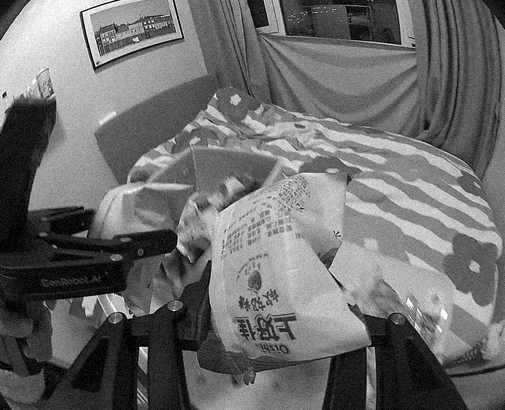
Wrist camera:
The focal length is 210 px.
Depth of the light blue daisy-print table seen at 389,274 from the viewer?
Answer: 11.1 in.
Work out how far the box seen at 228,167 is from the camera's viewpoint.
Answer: 18.3 in.
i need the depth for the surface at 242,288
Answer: 2.8 in.
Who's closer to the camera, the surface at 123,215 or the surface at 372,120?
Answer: The surface at 123,215.
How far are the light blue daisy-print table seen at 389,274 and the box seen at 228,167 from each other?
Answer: 15.7 in.
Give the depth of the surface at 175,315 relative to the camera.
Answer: 2.7 in.
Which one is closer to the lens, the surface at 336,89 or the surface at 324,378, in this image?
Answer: The surface at 324,378.
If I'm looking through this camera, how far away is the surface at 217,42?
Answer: 47.4 in.
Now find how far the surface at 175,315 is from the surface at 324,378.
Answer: 10.2 in.
